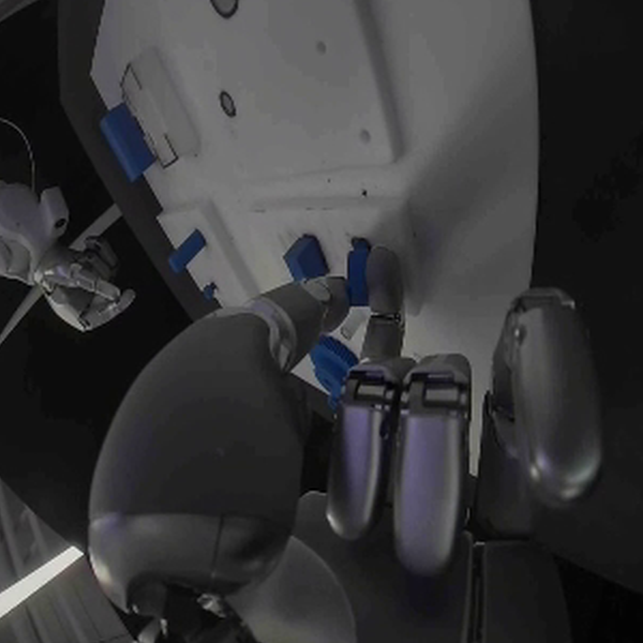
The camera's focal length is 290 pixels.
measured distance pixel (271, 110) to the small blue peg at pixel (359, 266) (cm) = 7.1
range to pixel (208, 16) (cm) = 10.2
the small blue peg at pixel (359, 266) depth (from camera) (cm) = 13.1
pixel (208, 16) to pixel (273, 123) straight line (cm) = 5.5
